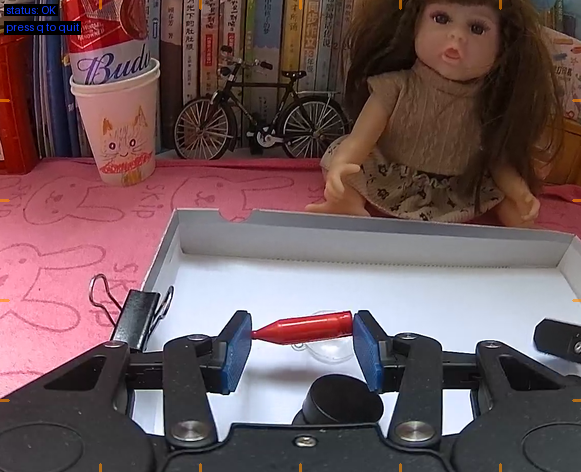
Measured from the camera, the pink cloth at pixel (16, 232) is 24.7 centimeters away.
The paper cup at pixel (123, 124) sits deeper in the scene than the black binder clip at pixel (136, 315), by 12.2 centimeters.
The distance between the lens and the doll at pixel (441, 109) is 27.4 centimeters.
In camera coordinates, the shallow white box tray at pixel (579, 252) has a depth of 23.9 centimeters.
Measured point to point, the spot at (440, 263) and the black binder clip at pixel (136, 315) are 19.7 centimeters apart.
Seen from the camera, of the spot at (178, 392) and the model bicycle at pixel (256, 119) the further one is the model bicycle at pixel (256, 119).
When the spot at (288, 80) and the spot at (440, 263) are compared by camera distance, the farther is the spot at (288, 80).
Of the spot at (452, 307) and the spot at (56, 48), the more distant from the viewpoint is the spot at (56, 48).
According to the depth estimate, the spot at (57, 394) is 6.4 centimeters from the camera.
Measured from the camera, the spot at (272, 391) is 17.0 centimeters away.
